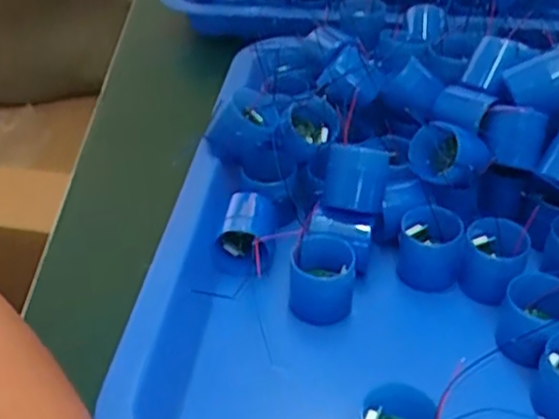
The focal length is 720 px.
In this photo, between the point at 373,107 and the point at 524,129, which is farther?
the point at 373,107

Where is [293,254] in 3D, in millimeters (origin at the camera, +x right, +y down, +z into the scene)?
(6, 21, 331)

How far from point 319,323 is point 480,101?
5.72 inches

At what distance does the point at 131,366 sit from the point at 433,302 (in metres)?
0.146

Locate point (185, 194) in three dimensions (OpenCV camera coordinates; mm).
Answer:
(-47, -8, 362)

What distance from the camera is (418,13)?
0.465 m

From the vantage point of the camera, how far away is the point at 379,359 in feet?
1.105

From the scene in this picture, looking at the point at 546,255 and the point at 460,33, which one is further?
the point at 460,33

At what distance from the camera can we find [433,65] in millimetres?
412

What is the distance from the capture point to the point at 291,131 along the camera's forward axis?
0.393 m

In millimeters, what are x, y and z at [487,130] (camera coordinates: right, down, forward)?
(107, -41, 366)

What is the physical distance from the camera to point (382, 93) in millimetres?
400

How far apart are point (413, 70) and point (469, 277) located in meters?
0.128

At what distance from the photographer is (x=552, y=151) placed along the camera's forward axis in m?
0.355

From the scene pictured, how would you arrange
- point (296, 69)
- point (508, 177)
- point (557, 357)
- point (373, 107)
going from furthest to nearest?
point (296, 69) → point (373, 107) → point (508, 177) → point (557, 357)

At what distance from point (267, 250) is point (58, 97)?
5.198ft

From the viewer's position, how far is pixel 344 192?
347mm

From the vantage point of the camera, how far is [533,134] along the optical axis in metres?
0.361

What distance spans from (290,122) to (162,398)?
166 millimetres

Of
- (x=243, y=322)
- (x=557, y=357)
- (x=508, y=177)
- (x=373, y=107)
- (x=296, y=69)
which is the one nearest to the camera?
(x=557, y=357)

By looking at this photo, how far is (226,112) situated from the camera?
38.3cm

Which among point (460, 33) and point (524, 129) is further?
point (460, 33)

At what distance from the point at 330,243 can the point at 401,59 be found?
5.11 inches
